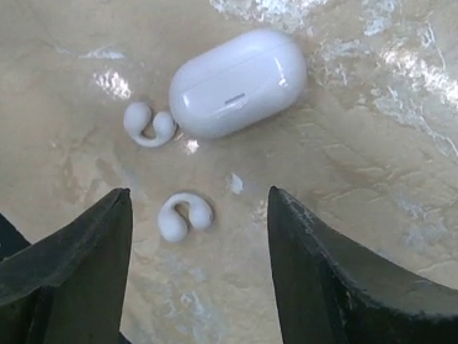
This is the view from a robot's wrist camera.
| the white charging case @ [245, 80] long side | 2.6 inches |
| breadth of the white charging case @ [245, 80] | 1.5 inches |
